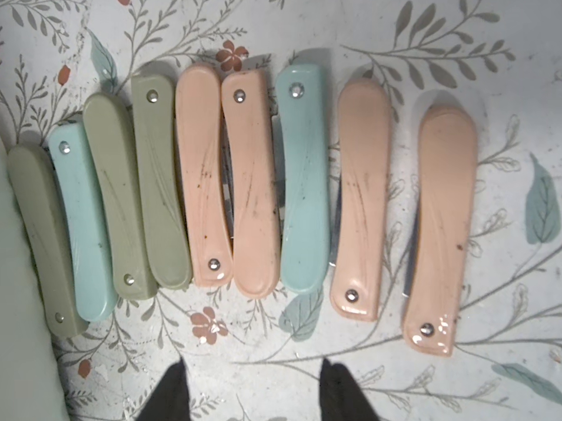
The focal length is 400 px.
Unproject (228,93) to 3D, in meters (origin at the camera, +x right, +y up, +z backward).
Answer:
(-0.025, 0.051, -0.176)

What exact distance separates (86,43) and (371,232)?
16.6 cm

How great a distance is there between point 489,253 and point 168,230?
0.14 m

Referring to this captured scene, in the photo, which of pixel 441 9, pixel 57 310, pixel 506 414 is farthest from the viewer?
pixel 57 310

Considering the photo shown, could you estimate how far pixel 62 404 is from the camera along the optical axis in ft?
0.73

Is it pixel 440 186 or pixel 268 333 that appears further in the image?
pixel 268 333

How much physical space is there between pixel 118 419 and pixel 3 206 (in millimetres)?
125

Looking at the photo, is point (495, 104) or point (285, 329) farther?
point (285, 329)

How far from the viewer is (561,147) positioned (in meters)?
0.17

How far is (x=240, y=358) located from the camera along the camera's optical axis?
0.21 m

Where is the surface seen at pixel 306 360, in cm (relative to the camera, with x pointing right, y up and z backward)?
(1.1, -6.7, -20.3)

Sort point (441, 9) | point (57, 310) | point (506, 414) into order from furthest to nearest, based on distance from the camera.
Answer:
point (57, 310) → point (506, 414) → point (441, 9)

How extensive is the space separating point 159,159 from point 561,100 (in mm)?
174

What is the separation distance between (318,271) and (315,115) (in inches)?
2.56

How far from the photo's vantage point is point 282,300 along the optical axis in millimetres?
200

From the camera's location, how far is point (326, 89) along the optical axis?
177 millimetres

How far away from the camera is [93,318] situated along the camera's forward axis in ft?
0.69

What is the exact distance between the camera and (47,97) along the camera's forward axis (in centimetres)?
20.1

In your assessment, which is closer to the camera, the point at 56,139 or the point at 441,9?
the point at 441,9

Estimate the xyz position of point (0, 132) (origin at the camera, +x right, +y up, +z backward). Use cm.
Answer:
(-15.8, 4.1, -21.0)

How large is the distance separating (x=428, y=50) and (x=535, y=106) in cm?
4.7

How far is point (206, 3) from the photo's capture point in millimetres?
178

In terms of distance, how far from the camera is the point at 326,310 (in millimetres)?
196
